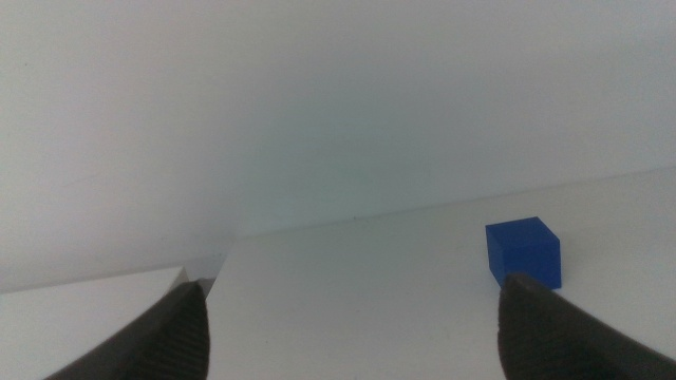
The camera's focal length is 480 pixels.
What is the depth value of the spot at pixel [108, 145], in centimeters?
The camera is separated from the spot at pixel [108, 145] by 64 centimeters.
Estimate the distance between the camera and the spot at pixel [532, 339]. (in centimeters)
In camera coordinates, the spot at pixel [532, 339] has a depth of 10 centimeters.
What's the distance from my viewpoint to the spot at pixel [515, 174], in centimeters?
The distance between the camera and the spot at pixel [515, 174] comes out to 64 centimeters.
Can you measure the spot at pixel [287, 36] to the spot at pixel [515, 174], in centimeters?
Going straight from the spot at pixel [287, 36] to the spot at pixel [515, 174] covers 35 centimeters.
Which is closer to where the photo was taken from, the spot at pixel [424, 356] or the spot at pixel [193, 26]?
Measured from the camera, the closer of the spot at pixel [424, 356] and the spot at pixel [193, 26] is the spot at pixel [424, 356].
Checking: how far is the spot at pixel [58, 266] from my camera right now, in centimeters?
The range from the camera to the spot at pixel [58, 266] is 72 centimeters.
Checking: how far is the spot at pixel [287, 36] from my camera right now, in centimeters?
The spot at pixel [287, 36] appears at a camera distance of 58 centimeters.
